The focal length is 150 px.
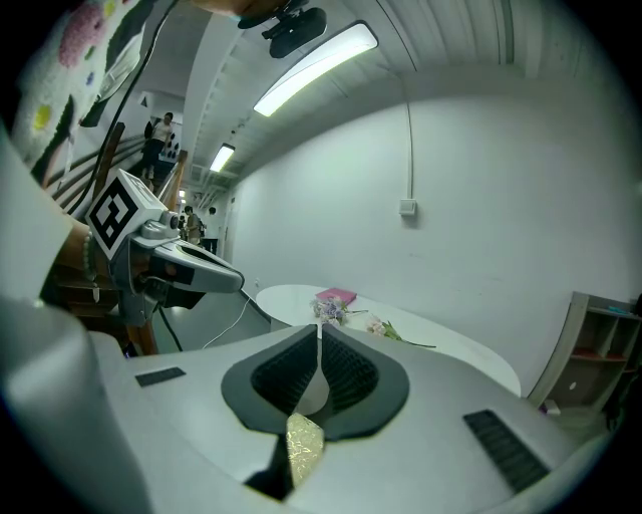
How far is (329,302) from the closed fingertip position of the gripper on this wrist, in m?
0.48

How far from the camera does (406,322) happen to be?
23.49 inches

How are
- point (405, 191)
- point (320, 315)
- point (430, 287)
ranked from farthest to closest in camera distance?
point (405, 191) > point (430, 287) > point (320, 315)

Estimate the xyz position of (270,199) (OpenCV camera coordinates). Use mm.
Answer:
(-676, -731, 1885)

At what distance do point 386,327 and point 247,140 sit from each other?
10.304 feet

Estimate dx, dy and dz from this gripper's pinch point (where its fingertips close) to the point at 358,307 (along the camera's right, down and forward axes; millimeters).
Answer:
(198, 221, 632)

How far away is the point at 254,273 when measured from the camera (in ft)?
6.86

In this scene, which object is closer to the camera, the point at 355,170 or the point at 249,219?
the point at 355,170

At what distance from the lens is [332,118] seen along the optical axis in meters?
1.20

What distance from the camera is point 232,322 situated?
1582 millimetres

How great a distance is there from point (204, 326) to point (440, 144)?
100.87 inches

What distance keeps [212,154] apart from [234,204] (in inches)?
49.72

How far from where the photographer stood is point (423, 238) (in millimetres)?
694

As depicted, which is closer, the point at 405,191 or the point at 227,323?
the point at 405,191

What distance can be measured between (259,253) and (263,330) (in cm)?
100.9

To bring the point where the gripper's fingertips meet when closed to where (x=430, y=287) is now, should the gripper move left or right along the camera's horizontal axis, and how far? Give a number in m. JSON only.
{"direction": "right", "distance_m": 0.558}

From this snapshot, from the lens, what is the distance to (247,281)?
7.539 ft

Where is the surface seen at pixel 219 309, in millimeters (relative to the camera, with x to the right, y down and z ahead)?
(-1418, 770, 1798)

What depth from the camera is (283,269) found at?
1548 millimetres

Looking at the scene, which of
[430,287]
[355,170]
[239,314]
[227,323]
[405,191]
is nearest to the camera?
[430,287]

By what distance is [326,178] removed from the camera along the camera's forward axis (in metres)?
1.19

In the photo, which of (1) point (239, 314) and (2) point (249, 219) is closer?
(1) point (239, 314)

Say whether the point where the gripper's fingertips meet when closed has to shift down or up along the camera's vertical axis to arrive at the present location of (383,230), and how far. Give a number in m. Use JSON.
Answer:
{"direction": "up", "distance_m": 0.195}

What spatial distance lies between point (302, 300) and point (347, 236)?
530 millimetres

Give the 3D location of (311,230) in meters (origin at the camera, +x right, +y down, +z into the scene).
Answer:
(-0.084, -0.205, 1.279)

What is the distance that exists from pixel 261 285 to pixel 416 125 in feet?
7.34

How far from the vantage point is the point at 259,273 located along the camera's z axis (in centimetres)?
196.3
